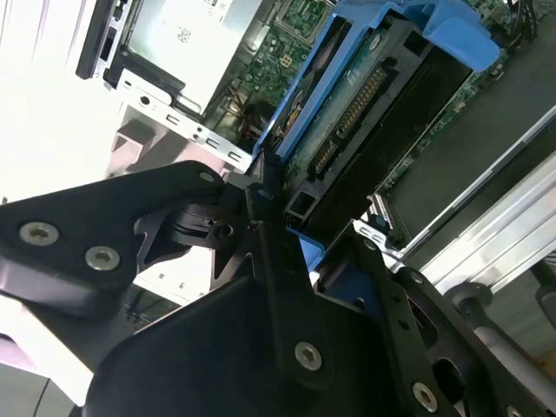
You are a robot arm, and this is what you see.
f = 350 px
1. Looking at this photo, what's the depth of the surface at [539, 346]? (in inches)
72.9 inches
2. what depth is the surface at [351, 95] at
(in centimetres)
11.3 centimetres
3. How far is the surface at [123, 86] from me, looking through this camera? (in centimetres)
27.7 centimetres
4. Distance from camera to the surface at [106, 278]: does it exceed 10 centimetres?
Nope
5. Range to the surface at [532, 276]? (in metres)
1.618 metres
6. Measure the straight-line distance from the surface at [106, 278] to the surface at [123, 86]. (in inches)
10.0 inches
